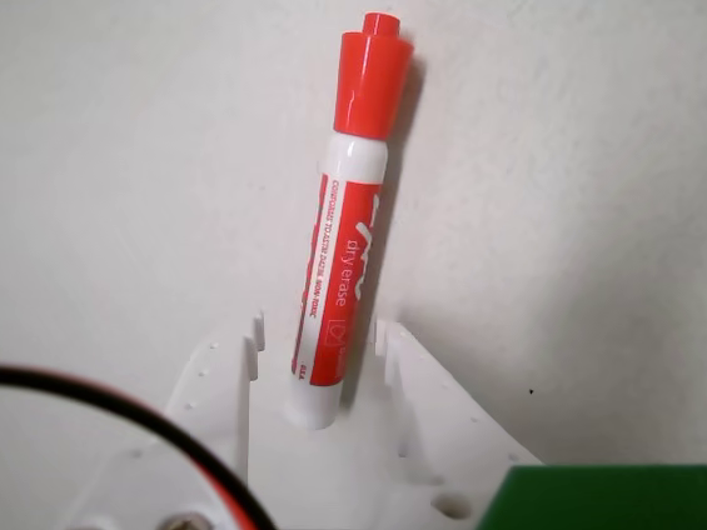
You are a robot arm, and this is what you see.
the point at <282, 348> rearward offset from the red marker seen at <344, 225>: 4.4 cm
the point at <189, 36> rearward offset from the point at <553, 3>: 2.5 cm
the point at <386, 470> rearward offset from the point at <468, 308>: 3.3 cm
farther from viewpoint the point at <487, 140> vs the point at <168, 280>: The point at <168, 280>
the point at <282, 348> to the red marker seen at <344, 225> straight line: 6.8 cm
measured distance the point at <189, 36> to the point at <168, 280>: 8.8 cm
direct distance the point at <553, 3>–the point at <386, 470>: 16.9 cm
